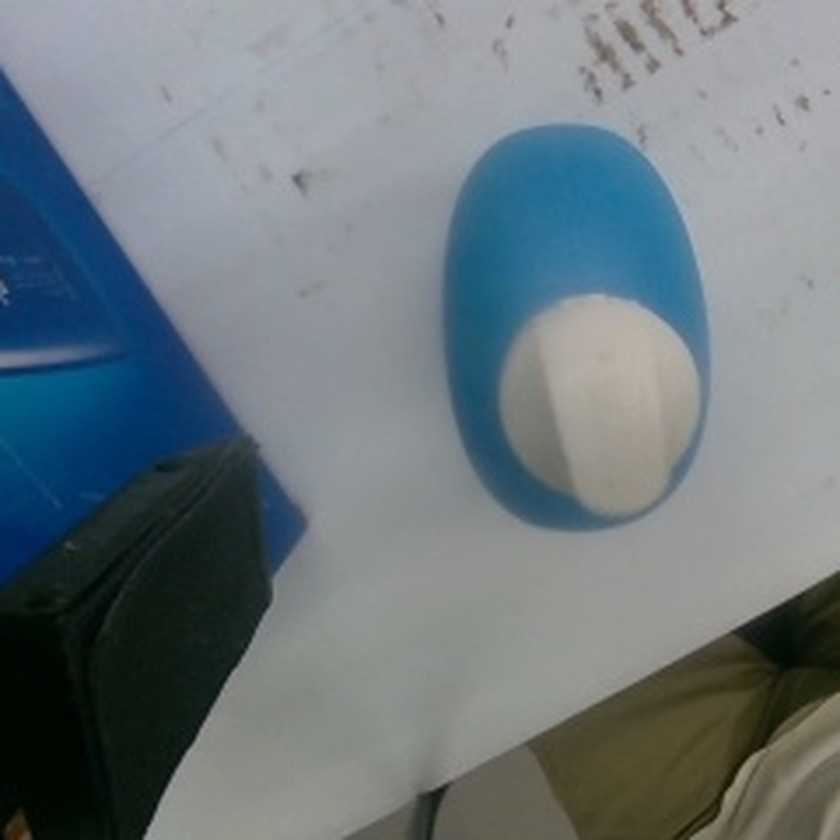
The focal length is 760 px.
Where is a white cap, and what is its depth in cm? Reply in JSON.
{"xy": [600, 379], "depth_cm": 11.5}
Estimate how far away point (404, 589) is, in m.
0.332
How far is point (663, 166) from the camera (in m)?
0.296
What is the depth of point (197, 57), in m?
0.281
